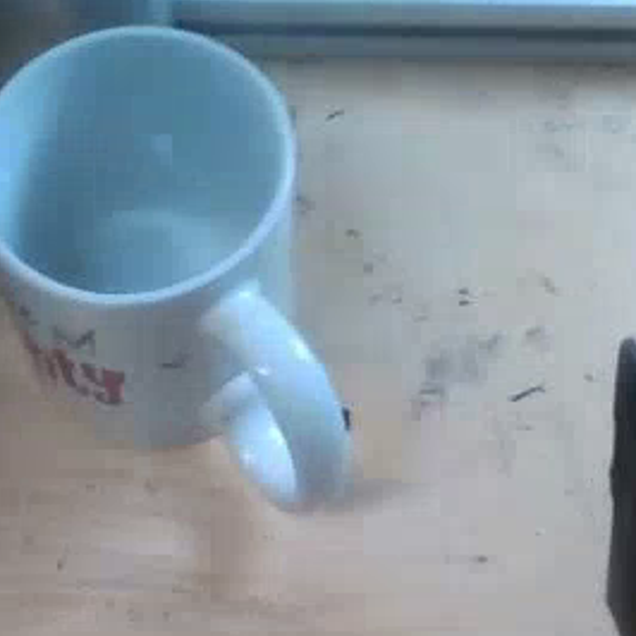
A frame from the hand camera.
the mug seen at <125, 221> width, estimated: 2.7 inches
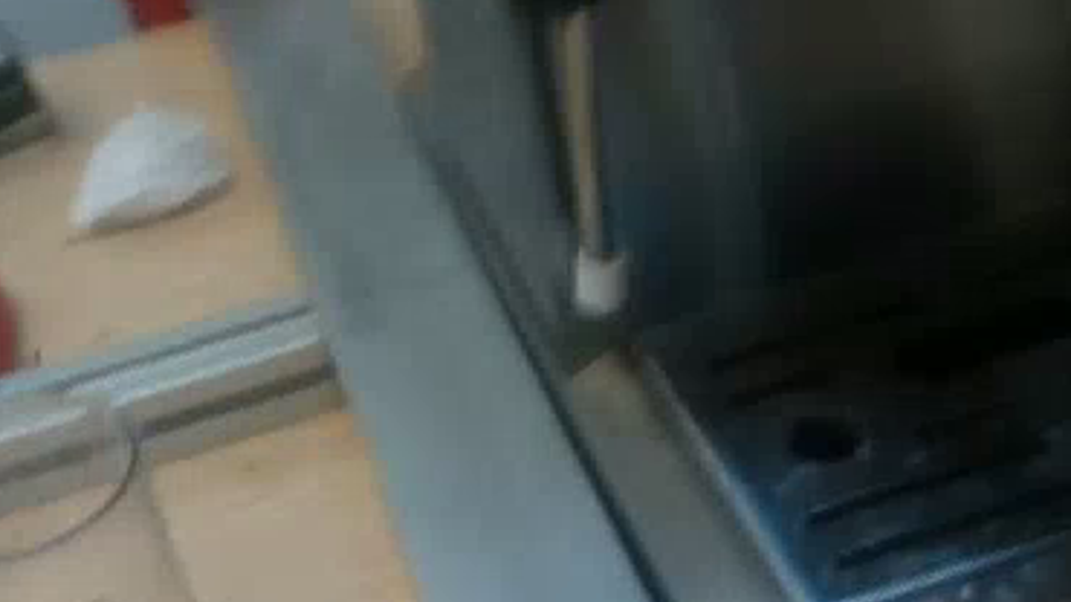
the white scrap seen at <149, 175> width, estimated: 1.5 inches
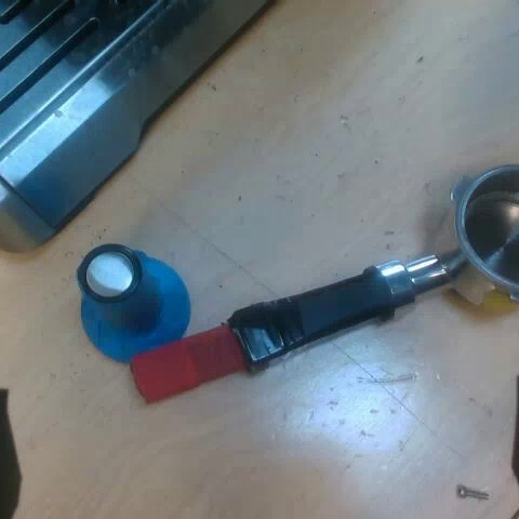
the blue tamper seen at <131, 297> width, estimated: 1.9 inches
